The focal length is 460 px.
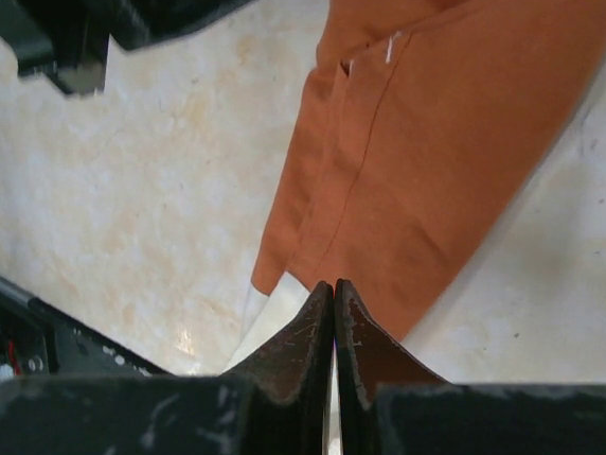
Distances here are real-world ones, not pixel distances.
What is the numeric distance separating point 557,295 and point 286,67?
0.148 metres

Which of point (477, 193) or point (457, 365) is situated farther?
point (457, 365)

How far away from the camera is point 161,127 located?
27.4 centimetres

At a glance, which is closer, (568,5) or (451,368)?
(568,5)

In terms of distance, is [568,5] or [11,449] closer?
[11,449]

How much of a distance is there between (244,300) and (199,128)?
0.097 metres

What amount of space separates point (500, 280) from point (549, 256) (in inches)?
0.80

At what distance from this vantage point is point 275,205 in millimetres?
222

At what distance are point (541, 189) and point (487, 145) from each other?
0.079ft

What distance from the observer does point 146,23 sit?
12.7cm

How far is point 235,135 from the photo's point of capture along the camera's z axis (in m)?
0.238

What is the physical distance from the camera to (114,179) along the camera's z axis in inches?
12.46

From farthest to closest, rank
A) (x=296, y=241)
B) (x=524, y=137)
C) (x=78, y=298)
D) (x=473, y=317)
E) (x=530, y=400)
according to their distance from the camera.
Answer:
(x=78, y=298), (x=296, y=241), (x=473, y=317), (x=524, y=137), (x=530, y=400)

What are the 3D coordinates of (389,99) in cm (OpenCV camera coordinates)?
(3.3, -4.9, 17.2)

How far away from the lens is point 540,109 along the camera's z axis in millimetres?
143

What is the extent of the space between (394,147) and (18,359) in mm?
444

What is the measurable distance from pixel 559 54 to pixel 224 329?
223 millimetres

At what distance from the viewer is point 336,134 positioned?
19.0cm

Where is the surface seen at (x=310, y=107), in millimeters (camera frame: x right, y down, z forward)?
(4, -51, 195)

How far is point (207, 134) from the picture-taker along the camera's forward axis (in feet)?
0.823

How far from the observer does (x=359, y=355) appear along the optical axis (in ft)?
0.279

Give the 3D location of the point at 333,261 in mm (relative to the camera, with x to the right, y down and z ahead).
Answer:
(14, 15, 208)

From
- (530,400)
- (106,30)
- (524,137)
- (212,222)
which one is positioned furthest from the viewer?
(212,222)
